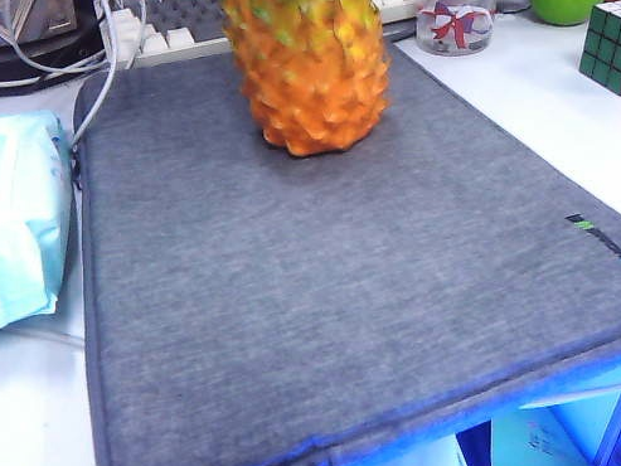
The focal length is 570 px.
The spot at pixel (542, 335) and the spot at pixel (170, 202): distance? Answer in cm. 22.0 cm
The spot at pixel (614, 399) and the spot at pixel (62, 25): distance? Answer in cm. 79.1 cm
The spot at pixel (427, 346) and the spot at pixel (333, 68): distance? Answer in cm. 18.0 cm
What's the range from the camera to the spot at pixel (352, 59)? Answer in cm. 33.8 cm
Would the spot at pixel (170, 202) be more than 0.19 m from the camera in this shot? yes
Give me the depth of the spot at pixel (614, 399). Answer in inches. 29.5 in
